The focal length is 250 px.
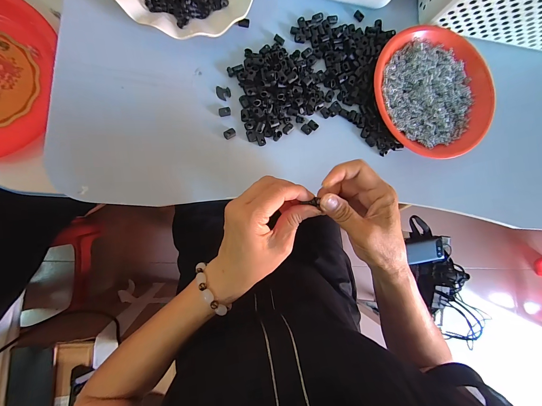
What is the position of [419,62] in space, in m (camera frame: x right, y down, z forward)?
(0.218, -0.206, 0.369)

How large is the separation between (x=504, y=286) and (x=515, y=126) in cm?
110.3

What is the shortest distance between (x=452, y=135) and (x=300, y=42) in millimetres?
266

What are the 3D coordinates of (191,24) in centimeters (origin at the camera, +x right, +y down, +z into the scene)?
(-9.8, -22.1, 31.2)

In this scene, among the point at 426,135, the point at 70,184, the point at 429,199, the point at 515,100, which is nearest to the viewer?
the point at 70,184

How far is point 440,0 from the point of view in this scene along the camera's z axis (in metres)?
0.35

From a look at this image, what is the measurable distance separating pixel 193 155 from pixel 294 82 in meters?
0.17

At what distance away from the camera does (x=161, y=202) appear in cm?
30.9

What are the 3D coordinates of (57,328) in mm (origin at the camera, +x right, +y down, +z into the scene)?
(-457, 268, 537)

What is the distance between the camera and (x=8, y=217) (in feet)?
1.57

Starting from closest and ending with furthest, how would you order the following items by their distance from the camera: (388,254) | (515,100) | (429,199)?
(388,254)
(515,100)
(429,199)

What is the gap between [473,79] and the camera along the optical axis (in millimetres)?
384

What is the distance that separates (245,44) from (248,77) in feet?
0.18

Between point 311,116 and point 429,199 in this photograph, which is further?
point 429,199

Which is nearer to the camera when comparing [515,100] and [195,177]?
[195,177]

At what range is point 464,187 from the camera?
675 mm

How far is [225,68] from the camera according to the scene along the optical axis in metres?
0.33

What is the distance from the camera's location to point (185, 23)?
0.31 m

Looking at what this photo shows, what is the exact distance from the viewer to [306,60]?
0.35 m

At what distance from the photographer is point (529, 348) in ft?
4.18

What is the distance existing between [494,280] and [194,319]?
5.141ft

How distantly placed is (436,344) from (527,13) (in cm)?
46.4

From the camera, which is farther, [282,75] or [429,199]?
[429,199]
